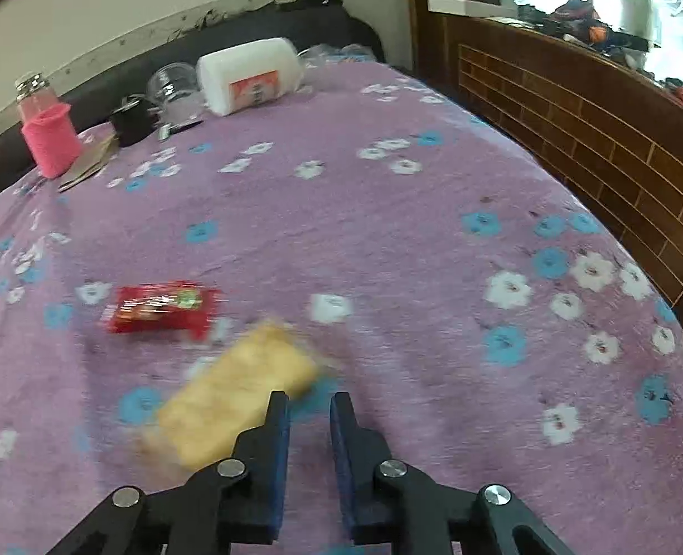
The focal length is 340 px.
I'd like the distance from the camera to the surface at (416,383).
13.3 cm

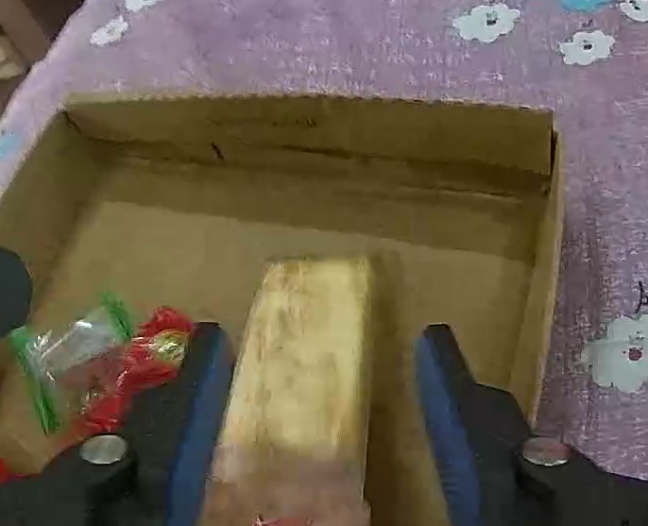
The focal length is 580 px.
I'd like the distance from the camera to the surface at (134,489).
7.4 cm

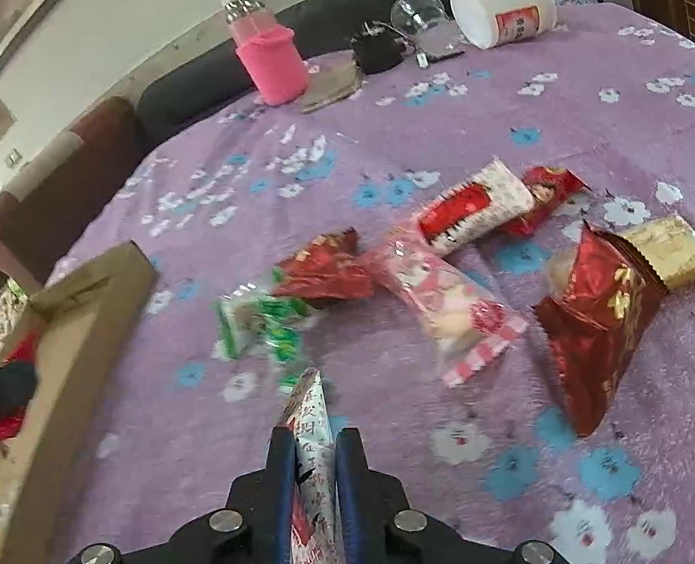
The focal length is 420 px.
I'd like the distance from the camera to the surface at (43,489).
18.5 cm

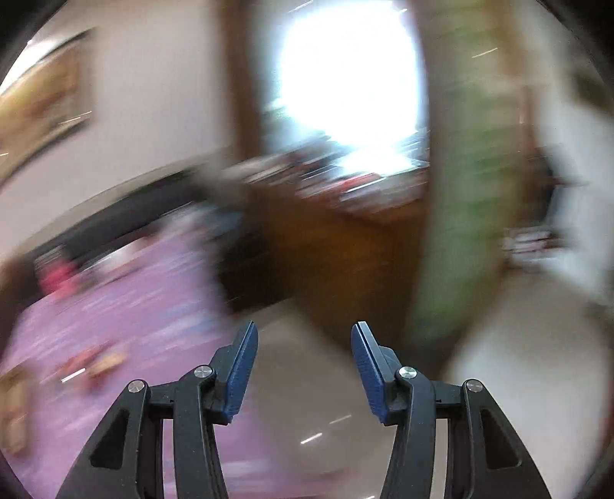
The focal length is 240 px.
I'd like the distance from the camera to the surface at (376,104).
111.9 cm

